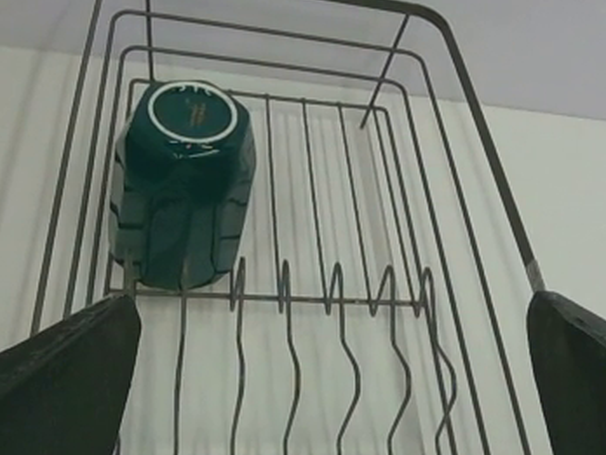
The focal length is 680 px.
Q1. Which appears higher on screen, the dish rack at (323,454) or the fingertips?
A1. The fingertips are higher in the image.

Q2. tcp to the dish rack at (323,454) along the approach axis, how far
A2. Something like 0.072 metres.

